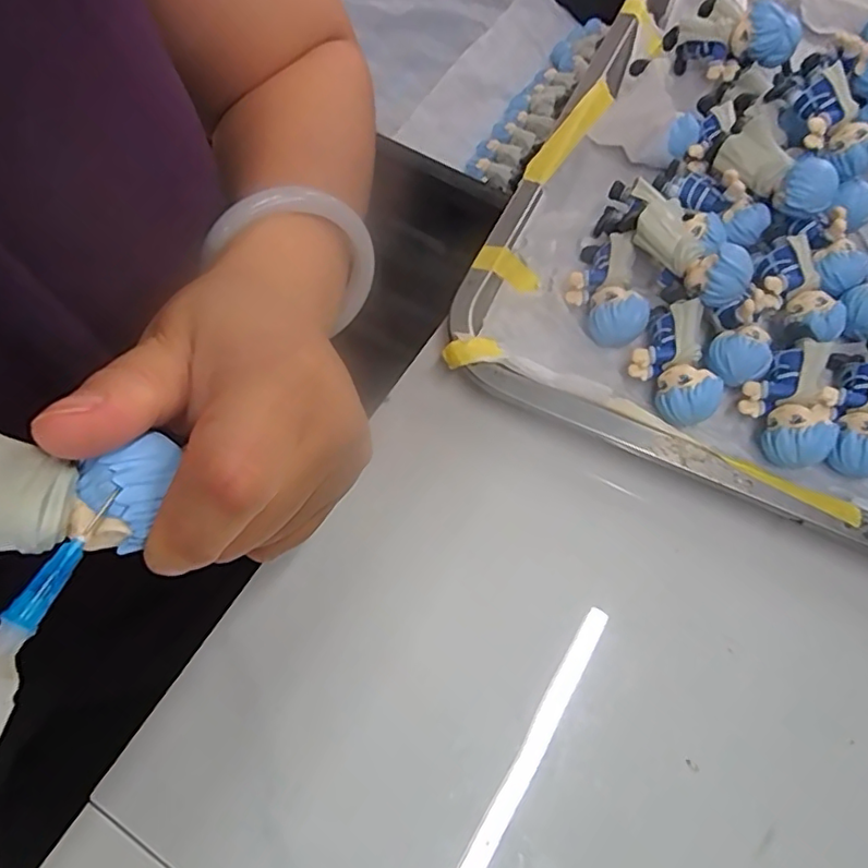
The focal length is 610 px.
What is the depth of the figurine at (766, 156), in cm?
30.1
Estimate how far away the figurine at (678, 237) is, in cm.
29.1
